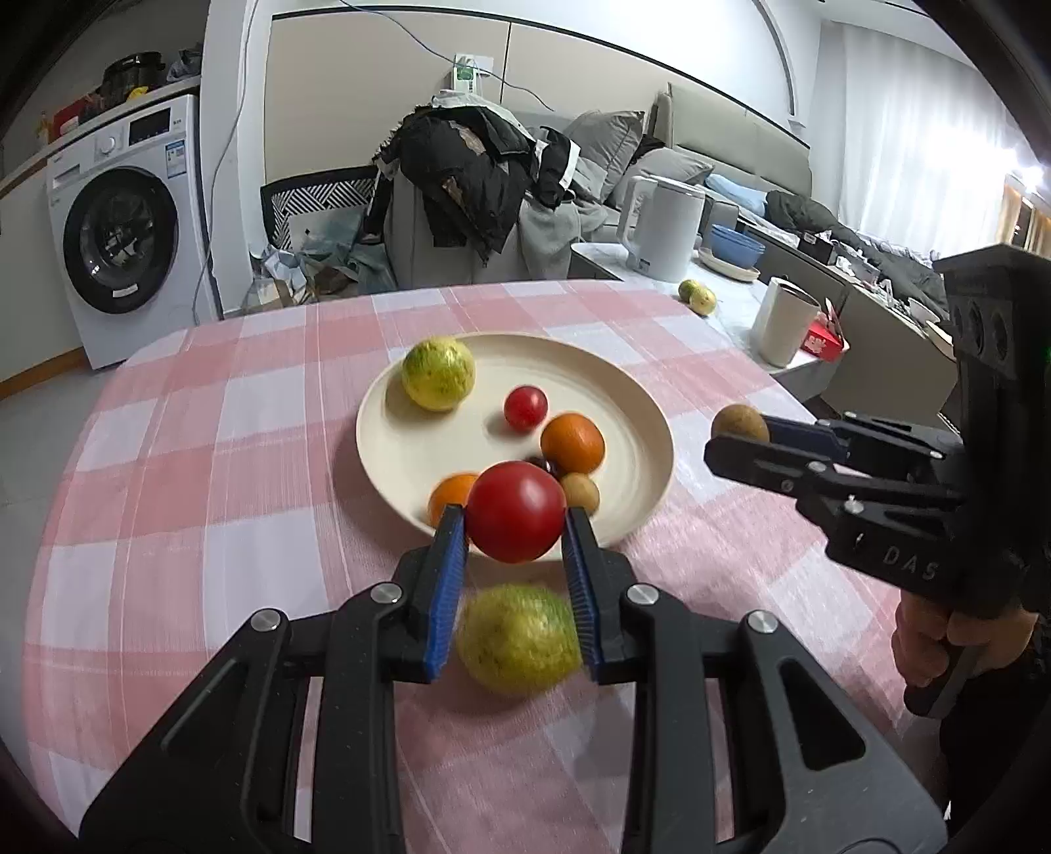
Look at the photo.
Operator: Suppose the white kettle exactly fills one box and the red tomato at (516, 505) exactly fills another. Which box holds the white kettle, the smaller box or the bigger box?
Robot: the bigger box
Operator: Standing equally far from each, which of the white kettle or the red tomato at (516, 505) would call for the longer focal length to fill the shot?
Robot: the red tomato
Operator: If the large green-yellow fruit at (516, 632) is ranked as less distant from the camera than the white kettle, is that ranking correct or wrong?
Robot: correct
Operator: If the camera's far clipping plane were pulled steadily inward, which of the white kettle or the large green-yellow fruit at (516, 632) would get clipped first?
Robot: the white kettle
